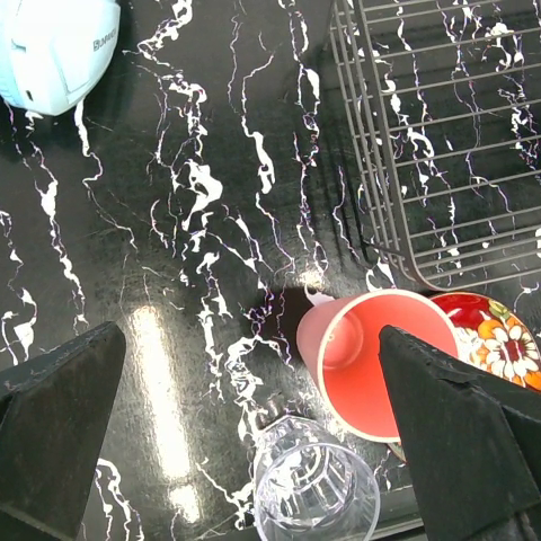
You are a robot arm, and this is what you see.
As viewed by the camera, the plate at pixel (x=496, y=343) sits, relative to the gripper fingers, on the right.
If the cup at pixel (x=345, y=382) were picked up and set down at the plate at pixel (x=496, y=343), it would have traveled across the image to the right.
